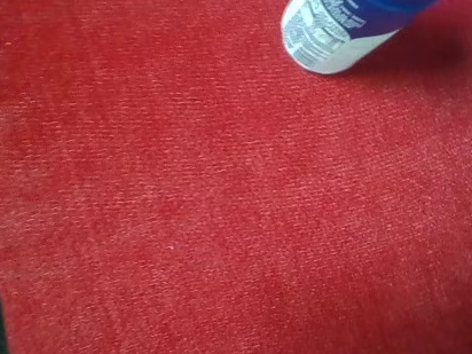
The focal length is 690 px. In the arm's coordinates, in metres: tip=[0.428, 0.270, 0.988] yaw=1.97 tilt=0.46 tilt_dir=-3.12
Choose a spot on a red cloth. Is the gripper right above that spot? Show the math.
Red cloth: at (226, 238)
Spot straight below the gripper: (186, 225)
Gap right in the image ≈ 0.023 m
Gap up in the image ≈ -0.009 m
Image right, in the arm's axes = (cos(yaw), sin(yaw)) = (cos(1.97), sin(1.97)) = (-0.389, 0.921)
Image up, in the arm's axes = (-sin(yaw), cos(yaw)) = (-0.921, -0.389)
Move = gap right · image right + gap up · image up = 0.023 · (-0.389, 0.921) + (-0.009) · (-0.921, -0.389) = (-0.001, 0.025) m
Target = tip + move = (0.428, 0.270) + (-0.001, 0.025) = (0.427, 0.295) m
Length of the move = √((-0.001)² + 0.025²) = 0.025 m
Lined up (within 0.02 m)? 0.025 ≥ 0.02, so no
